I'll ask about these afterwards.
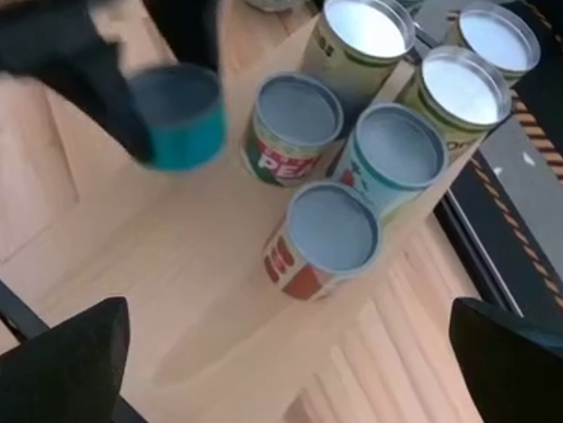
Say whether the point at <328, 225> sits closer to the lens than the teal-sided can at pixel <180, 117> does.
Nope
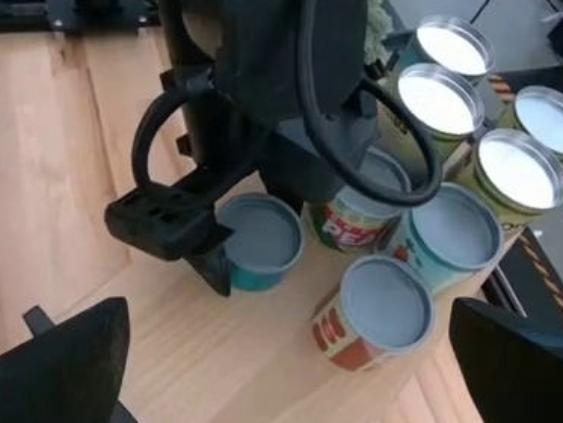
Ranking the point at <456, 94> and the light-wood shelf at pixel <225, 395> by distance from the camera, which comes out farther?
The point at <456, 94>
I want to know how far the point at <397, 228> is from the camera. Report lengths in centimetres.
34.2 cm
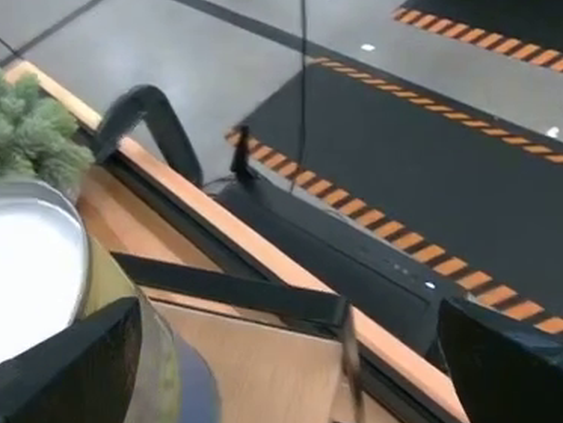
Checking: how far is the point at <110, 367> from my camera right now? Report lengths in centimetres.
8.4 cm
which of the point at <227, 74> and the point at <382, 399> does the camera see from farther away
The point at <227, 74>
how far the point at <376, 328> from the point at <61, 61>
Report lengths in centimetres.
229.7 cm
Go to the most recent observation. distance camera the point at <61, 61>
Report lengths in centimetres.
220.7 cm
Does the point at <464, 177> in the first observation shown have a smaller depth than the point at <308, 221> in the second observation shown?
Nope
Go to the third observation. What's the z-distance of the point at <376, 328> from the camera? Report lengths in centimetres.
33.2 cm
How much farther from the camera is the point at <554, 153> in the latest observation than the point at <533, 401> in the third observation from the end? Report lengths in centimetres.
133.1 cm
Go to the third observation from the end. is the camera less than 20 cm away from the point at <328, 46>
Nope
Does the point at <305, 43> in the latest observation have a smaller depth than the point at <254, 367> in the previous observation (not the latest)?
Nope
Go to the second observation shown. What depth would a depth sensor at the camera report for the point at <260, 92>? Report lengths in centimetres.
20.6 cm
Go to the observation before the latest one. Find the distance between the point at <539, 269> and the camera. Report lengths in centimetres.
174.0 cm
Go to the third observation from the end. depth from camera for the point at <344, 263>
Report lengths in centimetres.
30.6 cm
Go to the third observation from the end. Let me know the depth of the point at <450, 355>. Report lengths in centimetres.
52.4 cm
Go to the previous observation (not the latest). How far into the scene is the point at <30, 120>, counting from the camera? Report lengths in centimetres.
55.0 cm
